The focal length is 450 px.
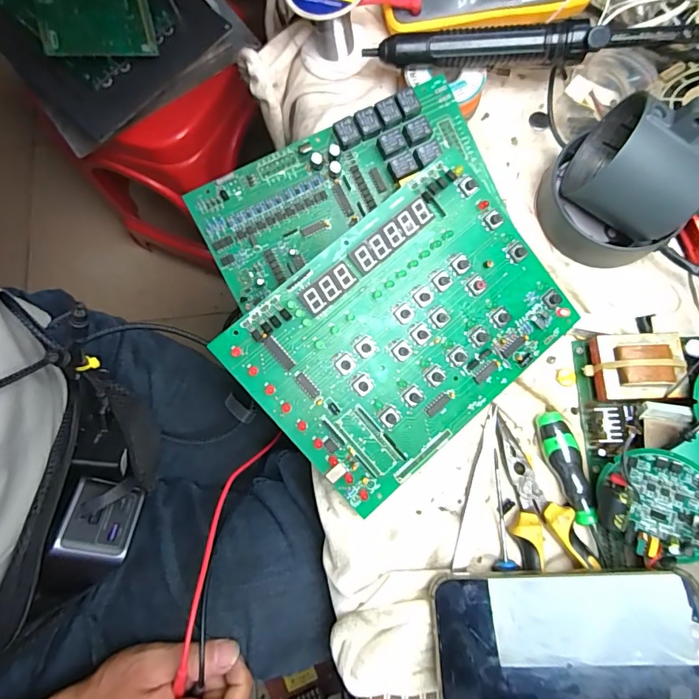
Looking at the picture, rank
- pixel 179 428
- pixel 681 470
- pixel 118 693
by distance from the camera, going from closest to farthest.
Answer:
pixel 681 470, pixel 118 693, pixel 179 428

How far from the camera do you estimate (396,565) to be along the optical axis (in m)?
0.316

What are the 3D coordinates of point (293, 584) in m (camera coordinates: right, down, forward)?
(-0.042, 0.181, 0.361)

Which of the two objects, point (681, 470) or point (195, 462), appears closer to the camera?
point (681, 470)

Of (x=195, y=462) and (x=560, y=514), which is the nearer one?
(x=560, y=514)

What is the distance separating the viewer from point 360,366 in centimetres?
30.9

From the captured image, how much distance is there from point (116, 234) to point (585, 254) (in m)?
1.075

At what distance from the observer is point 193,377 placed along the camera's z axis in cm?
48.4

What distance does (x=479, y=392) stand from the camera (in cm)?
31.9

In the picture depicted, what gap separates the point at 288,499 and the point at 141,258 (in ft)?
2.873

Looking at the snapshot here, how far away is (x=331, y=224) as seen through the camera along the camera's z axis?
0.349 meters

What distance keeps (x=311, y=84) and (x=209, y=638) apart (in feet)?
1.537

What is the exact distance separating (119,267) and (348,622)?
39.94 inches

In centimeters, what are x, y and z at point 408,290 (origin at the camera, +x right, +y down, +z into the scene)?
(4.2, -4.2, 30.8)

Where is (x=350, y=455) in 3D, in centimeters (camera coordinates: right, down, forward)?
(0.2, 7.2, 31.0)

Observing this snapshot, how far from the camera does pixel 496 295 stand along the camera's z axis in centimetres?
31.6

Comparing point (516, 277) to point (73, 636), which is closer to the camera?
point (516, 277)

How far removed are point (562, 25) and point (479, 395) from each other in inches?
11.43

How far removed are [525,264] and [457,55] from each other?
177 mm

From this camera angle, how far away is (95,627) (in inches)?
14.83

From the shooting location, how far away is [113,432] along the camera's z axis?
15.06 inches

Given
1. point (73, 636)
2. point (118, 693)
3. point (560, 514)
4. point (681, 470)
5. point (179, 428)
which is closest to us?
point (681, 470)

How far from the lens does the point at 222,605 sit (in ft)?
1.186
